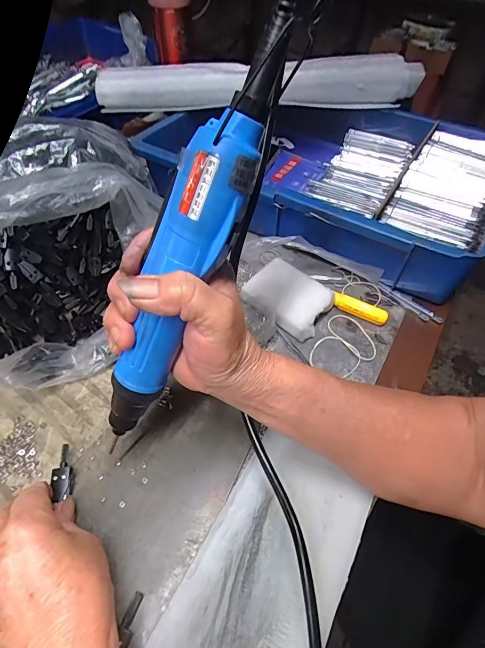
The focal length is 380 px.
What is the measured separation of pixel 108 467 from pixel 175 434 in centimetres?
5.6

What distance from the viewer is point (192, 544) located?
26.5 centimetres

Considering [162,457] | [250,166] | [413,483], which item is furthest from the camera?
[162,457]

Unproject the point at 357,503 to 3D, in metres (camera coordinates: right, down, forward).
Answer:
(0.084, 0.131, 0.275)

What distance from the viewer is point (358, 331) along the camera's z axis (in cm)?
38.4

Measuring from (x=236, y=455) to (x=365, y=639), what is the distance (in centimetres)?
22.6

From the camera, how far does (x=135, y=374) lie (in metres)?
0.23

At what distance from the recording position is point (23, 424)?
0.31 meters

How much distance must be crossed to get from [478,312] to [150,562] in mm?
1217

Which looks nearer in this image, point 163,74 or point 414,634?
point 414,634

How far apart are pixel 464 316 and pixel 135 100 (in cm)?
106.5

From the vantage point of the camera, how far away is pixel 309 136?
23.26 inches

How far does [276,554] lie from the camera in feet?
0.83

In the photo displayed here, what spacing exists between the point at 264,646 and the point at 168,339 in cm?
19.1

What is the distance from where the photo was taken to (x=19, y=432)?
31.0 cm

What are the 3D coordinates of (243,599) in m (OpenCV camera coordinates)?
(0.001, 0.174, 0.239)

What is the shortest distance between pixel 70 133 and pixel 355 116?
37.4 centimetres

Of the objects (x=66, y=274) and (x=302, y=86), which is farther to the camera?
(x=302, y=86)

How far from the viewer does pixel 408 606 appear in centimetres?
35.4

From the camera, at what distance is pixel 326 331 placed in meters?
0.39

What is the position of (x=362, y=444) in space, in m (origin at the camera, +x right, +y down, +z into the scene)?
(0.079, 0.079, 0.248)

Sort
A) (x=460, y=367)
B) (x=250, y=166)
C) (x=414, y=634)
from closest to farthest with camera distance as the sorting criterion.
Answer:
(x=250, y=166), (x=414, y=634), (x=460, y=367)

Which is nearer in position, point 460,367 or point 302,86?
point 302,86
